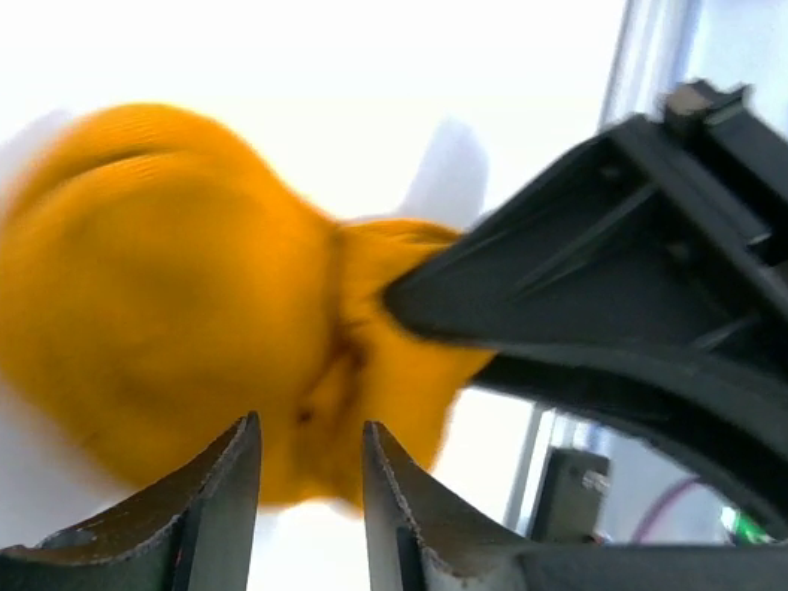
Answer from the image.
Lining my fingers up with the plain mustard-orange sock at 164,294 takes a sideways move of 3.4 centimetres to the left.
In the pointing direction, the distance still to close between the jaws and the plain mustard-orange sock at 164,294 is 1.7 centimetres.
